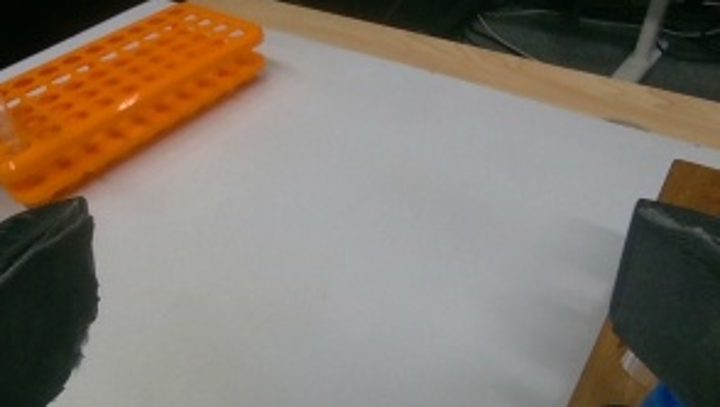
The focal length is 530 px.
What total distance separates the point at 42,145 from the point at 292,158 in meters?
0.17

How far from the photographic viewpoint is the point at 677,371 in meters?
0.08

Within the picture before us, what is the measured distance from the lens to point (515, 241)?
12.70 inches

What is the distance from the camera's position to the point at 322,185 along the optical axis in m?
0.37

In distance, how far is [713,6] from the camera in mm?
1862

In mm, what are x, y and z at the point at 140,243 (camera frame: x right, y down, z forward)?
(-142, 26, 330)

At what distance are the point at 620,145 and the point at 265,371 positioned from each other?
282mm

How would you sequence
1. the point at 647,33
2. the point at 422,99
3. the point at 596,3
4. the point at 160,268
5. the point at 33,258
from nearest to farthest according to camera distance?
the point at 33,258
the point at 160,268
the point at 422,99
the point at 647,33
the point at 596,3

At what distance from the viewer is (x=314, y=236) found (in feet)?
1.08

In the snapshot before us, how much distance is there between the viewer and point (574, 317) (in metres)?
0.28

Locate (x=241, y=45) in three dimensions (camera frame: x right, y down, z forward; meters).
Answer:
(-0.100, -0.132, 0.433)

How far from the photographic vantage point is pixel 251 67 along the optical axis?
1.497ft

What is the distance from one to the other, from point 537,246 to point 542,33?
173.2 centimetres

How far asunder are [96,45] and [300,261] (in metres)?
0.29

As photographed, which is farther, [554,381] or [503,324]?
[503,324]

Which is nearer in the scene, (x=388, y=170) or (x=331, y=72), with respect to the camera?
(x=388, y=170)

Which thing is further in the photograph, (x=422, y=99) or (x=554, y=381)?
(x=422, y=99)

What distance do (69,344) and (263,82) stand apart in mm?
424

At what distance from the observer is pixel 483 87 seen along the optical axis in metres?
0.45

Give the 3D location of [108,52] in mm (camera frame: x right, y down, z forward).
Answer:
(-218, -131, 436)

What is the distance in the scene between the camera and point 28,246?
2.59 inches

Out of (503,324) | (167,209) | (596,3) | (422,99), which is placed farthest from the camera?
(596,3)

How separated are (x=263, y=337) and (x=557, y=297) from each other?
0.15 m
